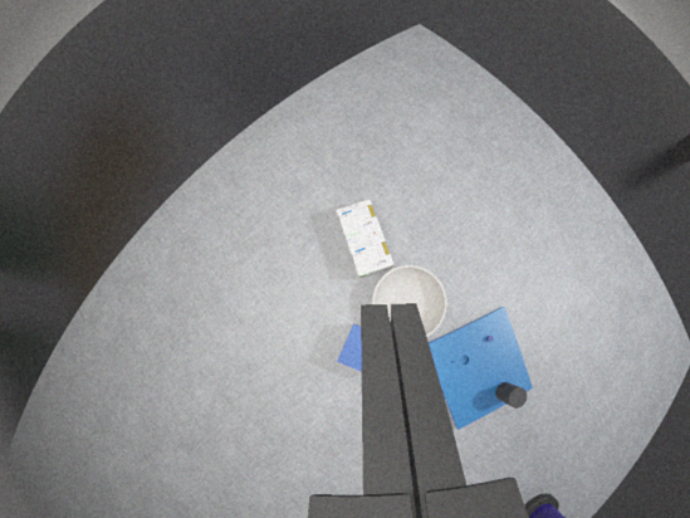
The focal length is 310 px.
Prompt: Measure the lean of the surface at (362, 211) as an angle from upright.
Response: 90°

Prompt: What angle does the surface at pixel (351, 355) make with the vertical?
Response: 90°

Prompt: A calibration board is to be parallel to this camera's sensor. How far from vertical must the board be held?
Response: 79°

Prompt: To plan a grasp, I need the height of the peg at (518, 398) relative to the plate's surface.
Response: 5.0cm

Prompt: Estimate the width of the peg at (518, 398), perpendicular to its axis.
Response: 3.3cm

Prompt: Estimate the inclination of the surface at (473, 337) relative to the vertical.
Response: 90°

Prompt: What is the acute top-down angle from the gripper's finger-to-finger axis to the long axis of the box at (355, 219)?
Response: 73°

